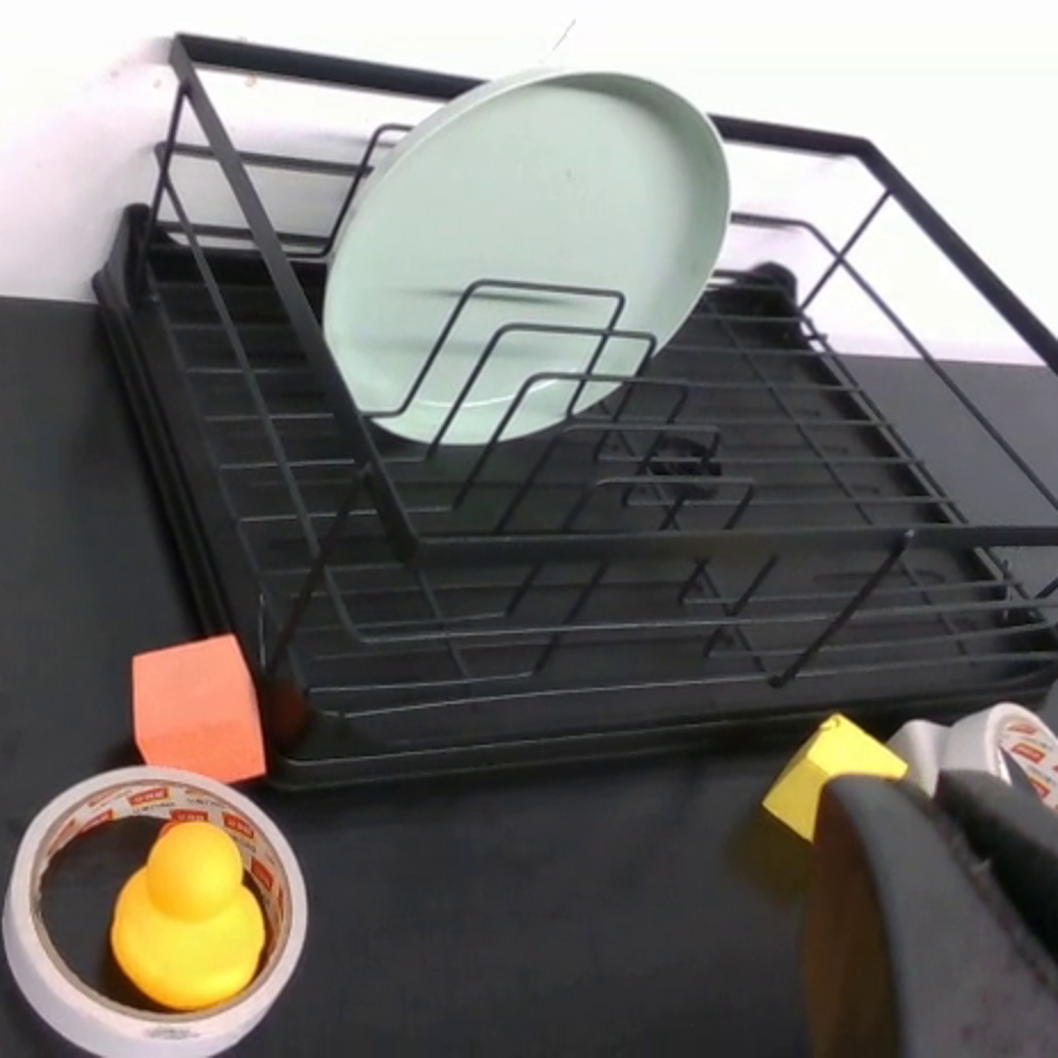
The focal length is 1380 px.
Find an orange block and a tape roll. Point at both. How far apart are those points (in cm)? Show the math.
Orange block: pixel (195, 704), depth ≈ 48.0 cm
Tape roll: pixel (129, 796), depth ≈ 47.0 cm
Difference across the image ≈ 3.6 cm
Depth difference = 48.0 - 47.0 = 1.0 cm
Distance = sqrt(difference across the image^2 + depth difference^2) = sqrt(3.6^2 + 1.0^2) = 3.7 cm
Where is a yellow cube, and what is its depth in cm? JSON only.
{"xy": [839, 748], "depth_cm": 58.6}
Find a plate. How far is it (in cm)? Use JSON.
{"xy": [551, 211], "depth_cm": 61.6}
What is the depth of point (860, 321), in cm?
93.5
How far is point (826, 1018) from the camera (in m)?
0.11
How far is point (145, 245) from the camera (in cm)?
67.2
